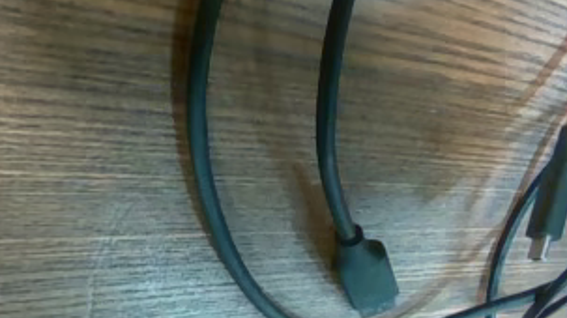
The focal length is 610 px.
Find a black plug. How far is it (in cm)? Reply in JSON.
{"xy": [365, 272], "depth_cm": 15.8}
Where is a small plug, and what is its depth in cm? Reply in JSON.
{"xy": [562, 173], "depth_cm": 17.5}
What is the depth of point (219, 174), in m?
0.135
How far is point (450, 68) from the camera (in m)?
0.157
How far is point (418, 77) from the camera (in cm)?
15.3
